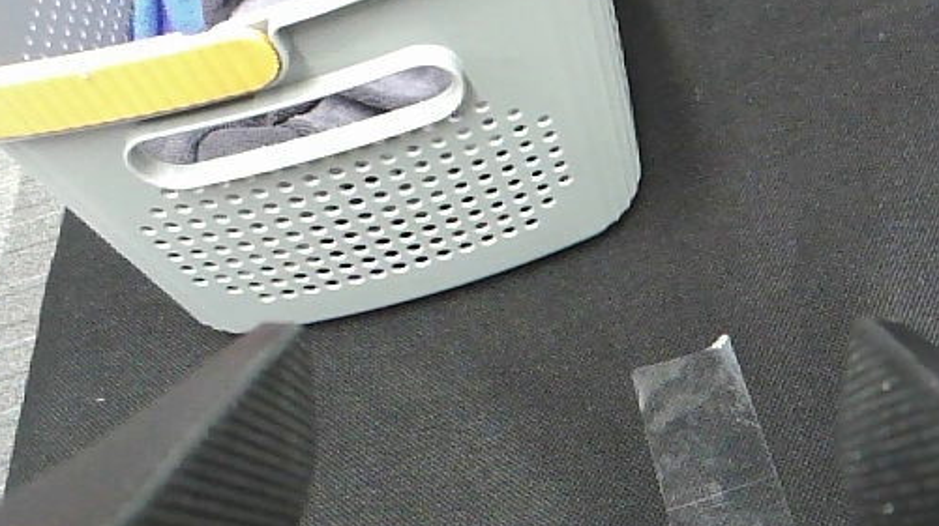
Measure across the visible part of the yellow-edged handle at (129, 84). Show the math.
Actual span ≈ 2.5 cm
Edge pixels: (122, 43), (136, 119)
Span in pixels = √((136 − 122)² + (119 − 43)²) = 77 px
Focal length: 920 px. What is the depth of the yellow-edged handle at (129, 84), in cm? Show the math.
Distance = focal length × actual span ÷ span in pixels = 920 × 2.5 ÷ 77 = 29.9 cm
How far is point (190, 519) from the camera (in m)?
0.085
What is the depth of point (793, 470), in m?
0.355
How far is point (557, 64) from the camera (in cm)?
34.7
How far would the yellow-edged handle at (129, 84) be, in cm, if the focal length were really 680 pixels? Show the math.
Distance = focal length × actual span ÷ span in pixels = 680 × 2.5 ÷ 77 = 22.1 cm
